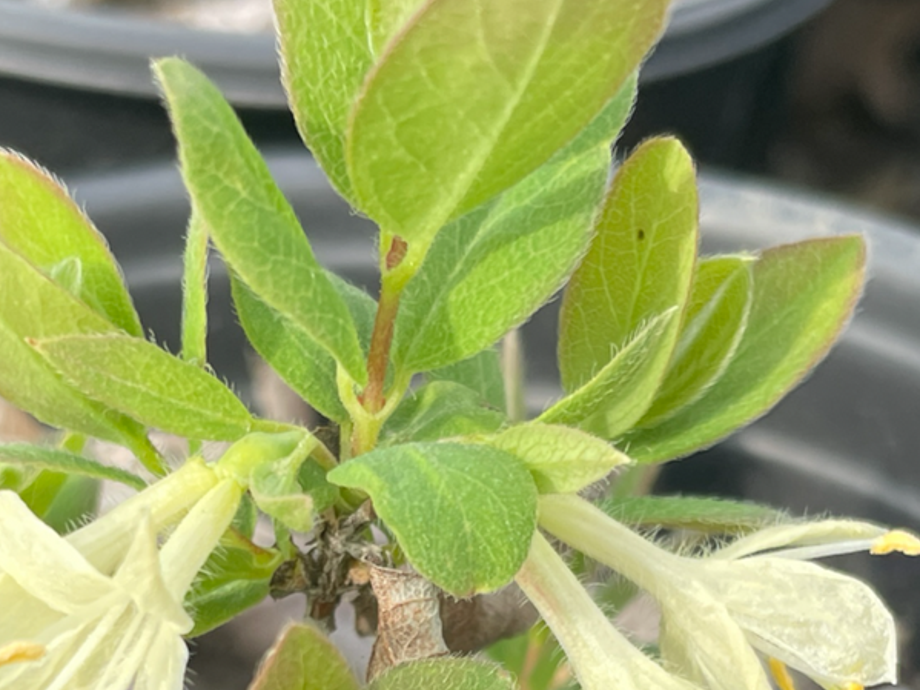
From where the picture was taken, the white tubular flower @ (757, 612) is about 21.7 cm away.
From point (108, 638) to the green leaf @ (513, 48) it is 4.9 cm.
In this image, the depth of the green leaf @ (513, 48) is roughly 19.1 cm.
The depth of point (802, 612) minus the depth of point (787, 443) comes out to -10.7 cm.
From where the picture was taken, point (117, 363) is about 20.9 cm away.
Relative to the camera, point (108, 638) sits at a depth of 20.7 cm.
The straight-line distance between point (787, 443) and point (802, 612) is 10.9 cm.
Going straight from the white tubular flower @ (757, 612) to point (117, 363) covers 4.9 cm.
